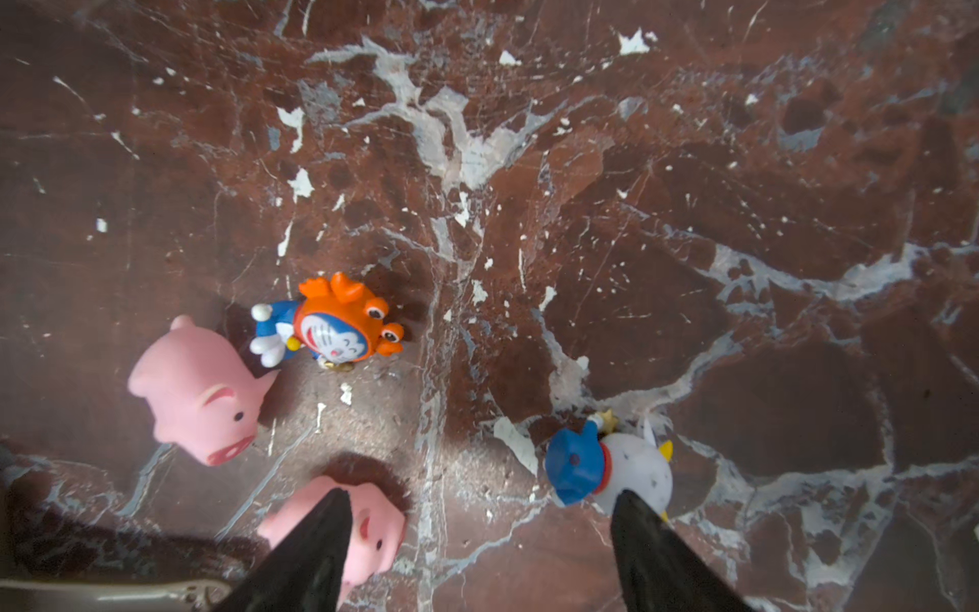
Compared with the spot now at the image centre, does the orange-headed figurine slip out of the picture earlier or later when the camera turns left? later
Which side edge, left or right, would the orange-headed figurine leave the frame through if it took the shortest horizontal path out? left
